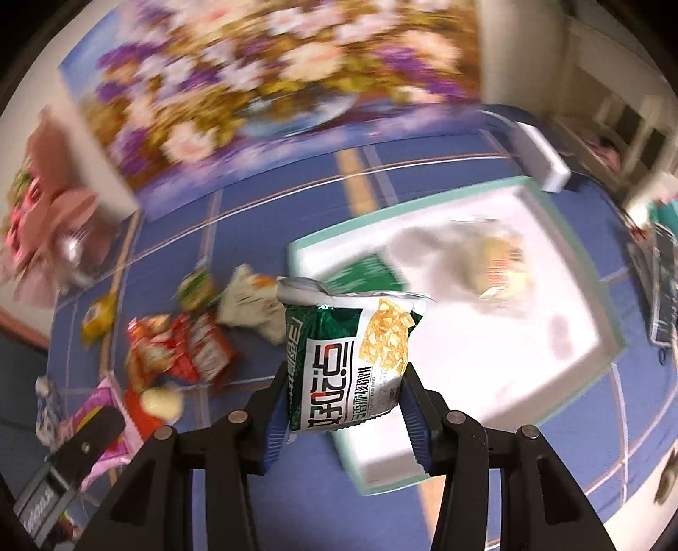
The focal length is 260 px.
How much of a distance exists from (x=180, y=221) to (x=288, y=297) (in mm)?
373

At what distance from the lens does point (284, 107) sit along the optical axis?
0.880ft

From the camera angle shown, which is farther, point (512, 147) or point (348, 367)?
point (512, 147)

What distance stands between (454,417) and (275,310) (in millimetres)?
191

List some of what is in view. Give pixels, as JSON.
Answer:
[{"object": "tray", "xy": [572, 271]}]

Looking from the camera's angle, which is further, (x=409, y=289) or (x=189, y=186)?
(x=189, y=186)

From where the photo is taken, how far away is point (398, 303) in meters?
0.10

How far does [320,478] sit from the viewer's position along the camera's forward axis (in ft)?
0.61

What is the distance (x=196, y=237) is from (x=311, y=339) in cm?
32.0

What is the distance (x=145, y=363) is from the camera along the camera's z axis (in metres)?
0.20

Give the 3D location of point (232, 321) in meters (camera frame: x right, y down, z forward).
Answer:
(-0.110, 0.022, 0.243)

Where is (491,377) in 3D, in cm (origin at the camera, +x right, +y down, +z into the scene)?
(12.8, 6.8, 19.1)

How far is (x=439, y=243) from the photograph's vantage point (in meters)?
0.25

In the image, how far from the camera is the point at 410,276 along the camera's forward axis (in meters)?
0.24

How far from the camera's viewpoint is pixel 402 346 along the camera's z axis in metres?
0.10

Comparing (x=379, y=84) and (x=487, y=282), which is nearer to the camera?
(x=487, y=282)

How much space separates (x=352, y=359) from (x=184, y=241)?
34.5cm

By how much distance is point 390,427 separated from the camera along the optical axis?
7.60 inches
